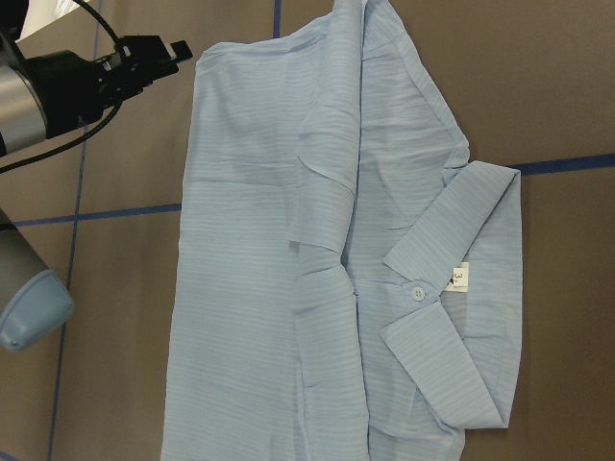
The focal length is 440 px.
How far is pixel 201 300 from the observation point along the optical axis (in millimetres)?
526

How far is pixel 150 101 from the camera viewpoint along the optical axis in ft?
2.122

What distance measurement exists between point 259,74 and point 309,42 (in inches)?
2.90

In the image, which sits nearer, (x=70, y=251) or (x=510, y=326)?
(x=510, y=326)

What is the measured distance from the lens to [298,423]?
0.434m

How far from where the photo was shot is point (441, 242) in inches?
15.20

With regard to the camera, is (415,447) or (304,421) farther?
(304,421)

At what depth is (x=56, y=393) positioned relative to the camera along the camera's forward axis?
0.669m

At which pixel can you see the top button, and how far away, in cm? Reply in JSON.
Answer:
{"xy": [418, 292], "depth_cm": 39.1}

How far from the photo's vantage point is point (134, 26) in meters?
0.698

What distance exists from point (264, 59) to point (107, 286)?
0.387 m

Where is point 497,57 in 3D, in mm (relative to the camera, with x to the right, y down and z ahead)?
(164, -149, 385)

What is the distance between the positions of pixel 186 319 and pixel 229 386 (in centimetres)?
10.0

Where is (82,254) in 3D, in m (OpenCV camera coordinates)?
(-0.349, 0.039, 0.685)

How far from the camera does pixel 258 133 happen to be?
0.525 meters

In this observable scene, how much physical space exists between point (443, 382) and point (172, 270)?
359mm

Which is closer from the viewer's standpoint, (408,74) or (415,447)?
(415,447)

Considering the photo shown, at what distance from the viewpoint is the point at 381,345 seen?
0.407m
